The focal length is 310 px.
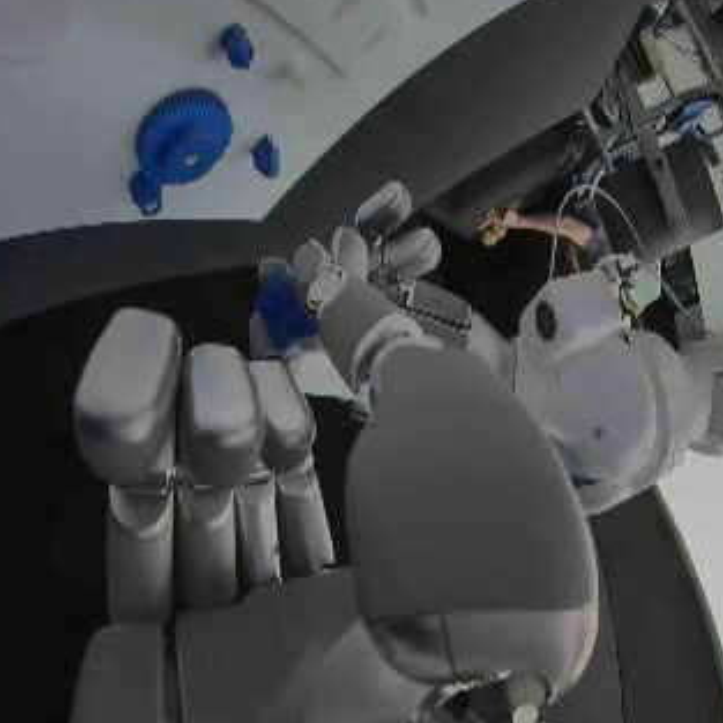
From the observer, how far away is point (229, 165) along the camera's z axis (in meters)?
0.216

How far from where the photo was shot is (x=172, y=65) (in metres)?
0.113

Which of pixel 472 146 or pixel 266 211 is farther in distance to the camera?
pixel 472 146

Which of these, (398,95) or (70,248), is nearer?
(70,248)

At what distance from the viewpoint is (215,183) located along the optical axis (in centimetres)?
22.6

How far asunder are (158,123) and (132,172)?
4.6 cm

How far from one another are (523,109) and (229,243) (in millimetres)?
459

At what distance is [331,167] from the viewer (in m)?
0.332

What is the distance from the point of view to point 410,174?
1.520 ft

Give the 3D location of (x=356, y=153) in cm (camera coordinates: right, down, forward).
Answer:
(-0.2, -19.1, 33.1)

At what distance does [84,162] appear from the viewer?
4.71 inches

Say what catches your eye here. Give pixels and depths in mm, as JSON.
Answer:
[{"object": "blue gear", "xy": [183, 130], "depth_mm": 142}]

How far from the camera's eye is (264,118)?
0.633 ft

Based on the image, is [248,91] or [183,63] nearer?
[183,63]

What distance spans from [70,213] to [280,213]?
0.252 metres

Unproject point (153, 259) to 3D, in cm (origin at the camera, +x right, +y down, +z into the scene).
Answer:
(-21.2, -8.8, 27.2)

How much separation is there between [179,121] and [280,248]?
1.098 feet

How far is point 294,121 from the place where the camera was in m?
0.214
